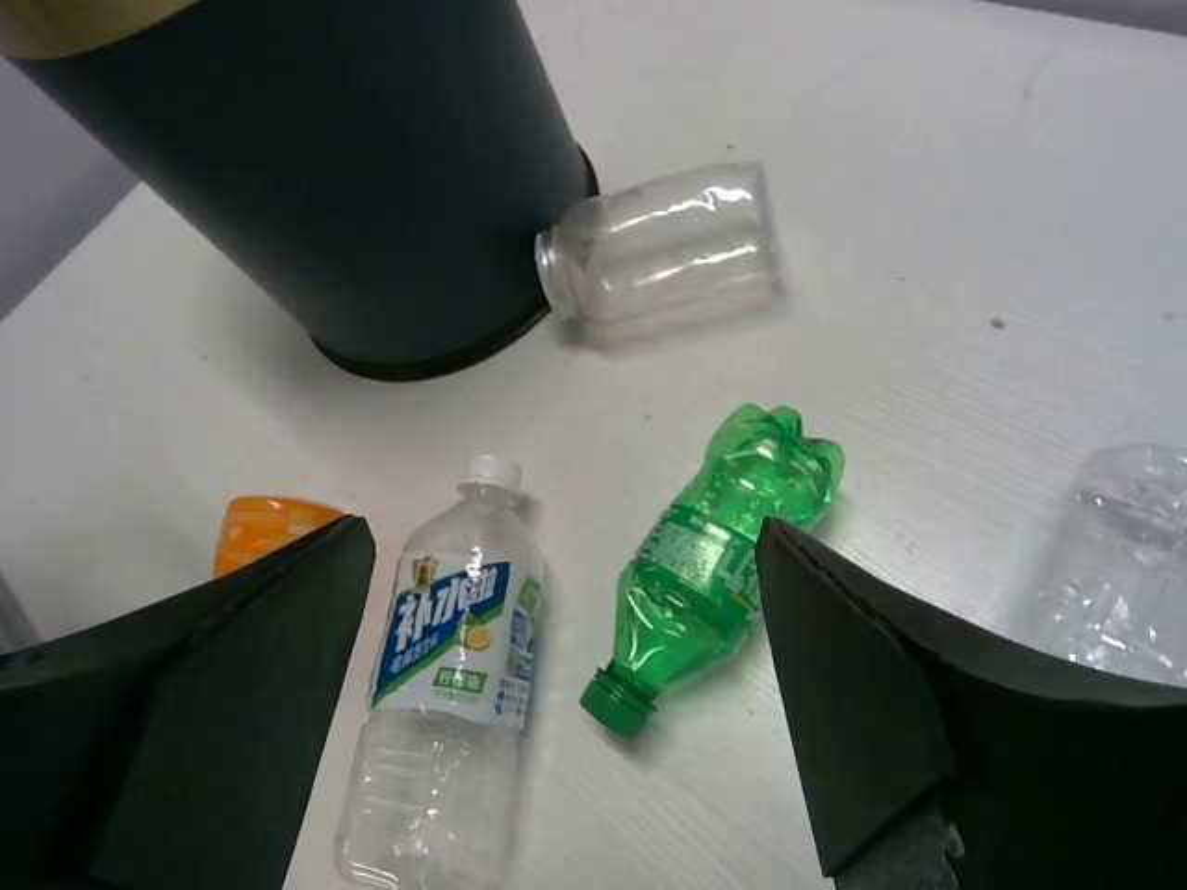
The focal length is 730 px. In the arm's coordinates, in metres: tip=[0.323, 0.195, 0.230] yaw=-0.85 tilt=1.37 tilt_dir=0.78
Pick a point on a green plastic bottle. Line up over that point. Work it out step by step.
Green plastic bottle: at (690, 584)
Spot straight below the gripper: (719, 699)
Gap right in the image ≈ -0.001 m
Gap up in the image ≈ 0.038 m
Image right, in the arm's axes = (cos(yaw), sin(yaw)) = (cos(-0.85), sin(-0.85)) = (0.660, -0.751)
Image up, in the arm's axes = (-sin(yaw), cos(yaw)) = (0.751, 0.660)
Move = gap right × image right + gap up × image up = -0.001 × (0.660, -0.751) + 0.038 × (0.751, 0.660) = (0.028, 0.026) m
Target = tip + move = (0.323, 0.195) + (0.028, 0.026) = (0.351, 0.221) m
Length of the move = √(0.028² + 0.026²) = 0.038 m
Lined up already (within 0.02 m)? 0.038 ≥ 0.02, so no
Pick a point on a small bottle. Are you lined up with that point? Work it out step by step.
Small bottle: at (427, 820)
Spot straight below the gripper: (719, 699)
Gap right in the image ≈ -0.118 m
Gap up in the image ≈ -0.051 m
Image right, in the arm's axes = (cos(yaw), sin(yaw)) = (cos(-0.85), sin(-0.85)) = (0.660, -0.751)
Image up, in the arm's axes = (-sin(yaw), cos(yaw)) = (0.751, 0.660)
Move = gap right × image right + gap up × image up = -0.118 × (0.660, -0.751) + (-0.051) × (0.751, 0.660) = (-0.116, 0.055) m
Target = tip + move = (0.323, 0.195) + (-0.116, 0.055) = (0.207, 0.250) m
Length of the move = √((-0.116)² + 0.055²) = 0.128 m
Lined up (within 0.02 m)? 0.128 ≥ 0.02, so no
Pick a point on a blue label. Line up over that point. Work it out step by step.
Blue label: at (427, 620)
Spot straight below the gripper: (719, 699)
Gap right in the image ≈ -0.118 m
Gap up in the image ≈ 0.029 m
Image right, in the arm's axes = (cos(yaw), sin(yaw)) = (cos(-0.85), sin(-0.85)) = (0.660, -0.751)
Image up, in the arm's axes = (-sin(yaw), cos(yaw)) = (0.751, 0.660)
Move = gap right × image right + gap up × image up = -0.118 × (0.660, -0.751) + 0.029 × (0.751, 0.660) = (-0.056, 0.108) m
Target = tip + move = (0.323, 0.195) + (-0.056, 0.108) = (0.267, 0.303) m
Length of the move = √((-0.056)² + 0.108²) = 0.122 m
Lined up already (within 0.02 m)? 0.122 ≥ 0.02, so no
